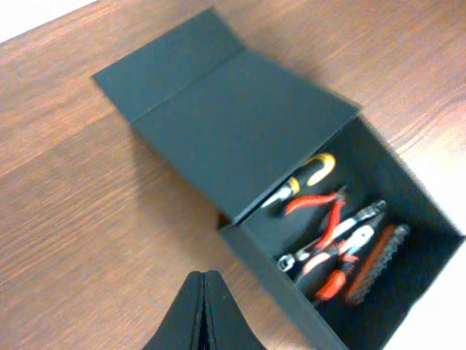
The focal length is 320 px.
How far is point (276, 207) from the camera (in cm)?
39.2
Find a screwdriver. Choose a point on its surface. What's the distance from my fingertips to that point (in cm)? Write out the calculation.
Where the fingertips would meet: pixel (202, 287), depth ≈ 9.5 cm
Screwdriver: pixel (318, 165), depth ≈ 39.2 cm
Forward = object depth - fingertip depth = 39.2 - 9.5 = 29.7 cm
Right of the fingertips ≈ 14.1 cm
Down from the fingertips ≈ -4.6 cm
Straight-line distance = sqrt(forward^2 + right^2 + down^2) = sqrt(29.7^2 + 14.1^2 + (-4.6)^2) = 33.2 cm
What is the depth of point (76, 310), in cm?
32.7
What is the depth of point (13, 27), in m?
0.375
